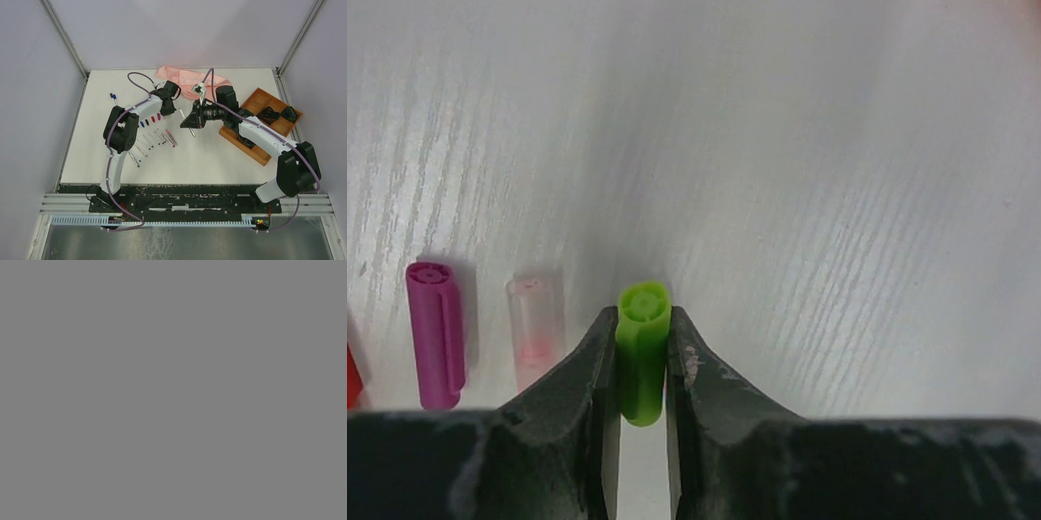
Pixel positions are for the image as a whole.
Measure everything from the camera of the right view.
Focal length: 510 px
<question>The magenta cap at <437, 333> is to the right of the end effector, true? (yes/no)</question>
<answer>No.</answer>
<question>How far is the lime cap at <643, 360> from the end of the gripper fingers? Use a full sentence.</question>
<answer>The gap between the jaw tips and the lime cap at <643, 360> is about 1.0 in.</answer>
